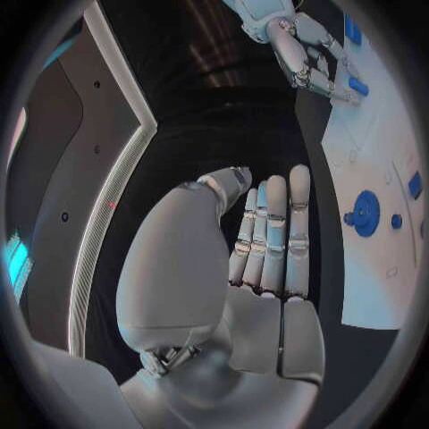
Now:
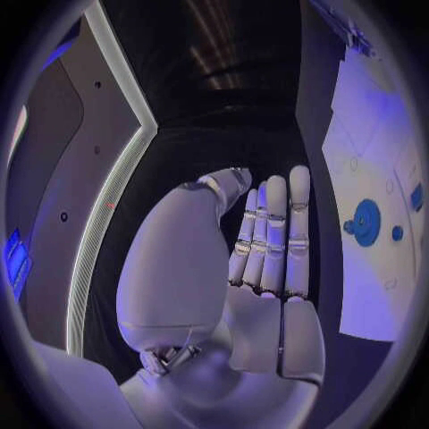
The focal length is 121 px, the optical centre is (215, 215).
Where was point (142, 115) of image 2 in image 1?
[142, 114]
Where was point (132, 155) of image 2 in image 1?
[132, 155]
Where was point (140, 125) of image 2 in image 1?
[140, 124]
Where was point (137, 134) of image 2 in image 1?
[136, 133]
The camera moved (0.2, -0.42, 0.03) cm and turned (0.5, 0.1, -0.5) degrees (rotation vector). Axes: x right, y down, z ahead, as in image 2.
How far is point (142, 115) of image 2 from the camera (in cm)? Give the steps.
Match in image 1: (142, 114)
Lens distortion: too large to triangulate
Depth by eye ≈ 141.8 cm
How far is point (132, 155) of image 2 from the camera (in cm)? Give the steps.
Match in image 1: (132, 155)
Lens distortion: too large to triangulate
Depth by eye ≈ 141.5 cm
